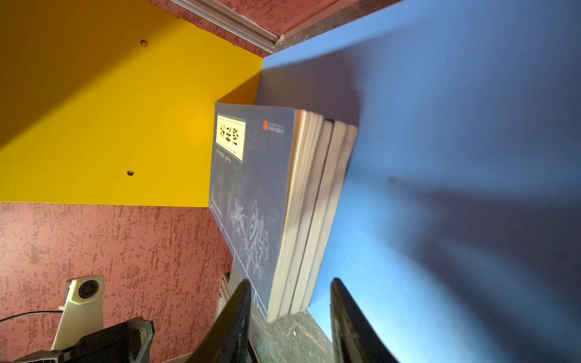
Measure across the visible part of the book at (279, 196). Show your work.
True span: about 13.0 cm
Edges: (270, 321), (286, 107)
Span in pixels = sqrt((286 - 270)^2 + (321 - 107)^2) = 215 px
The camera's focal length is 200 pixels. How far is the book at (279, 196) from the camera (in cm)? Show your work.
Distance = focal length * true span / span in pixels = 200 * 13.0 / 215 = 12.1 cm
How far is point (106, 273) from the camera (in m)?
0.540
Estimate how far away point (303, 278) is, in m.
0.143
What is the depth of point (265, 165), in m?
0.140
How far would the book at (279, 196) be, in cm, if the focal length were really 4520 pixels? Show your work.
Distance = focal length * true span / span in pixels = 4520 * 13.0 / 215 = 273.3 cm
